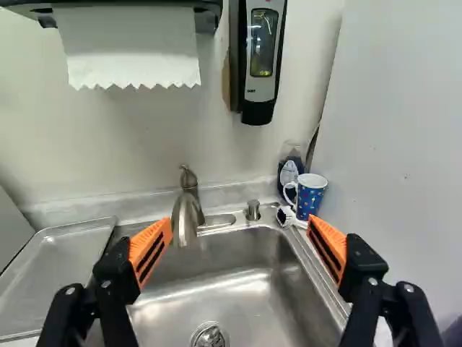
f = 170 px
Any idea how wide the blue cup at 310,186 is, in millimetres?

roughly 138 mm

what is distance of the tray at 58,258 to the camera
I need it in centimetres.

It's about 46.0 cm away.

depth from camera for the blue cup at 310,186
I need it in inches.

Estimated at 20.1 in.

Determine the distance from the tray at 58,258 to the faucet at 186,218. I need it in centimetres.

~44.2 cm

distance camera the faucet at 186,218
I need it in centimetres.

Depth: 32.4 cm.

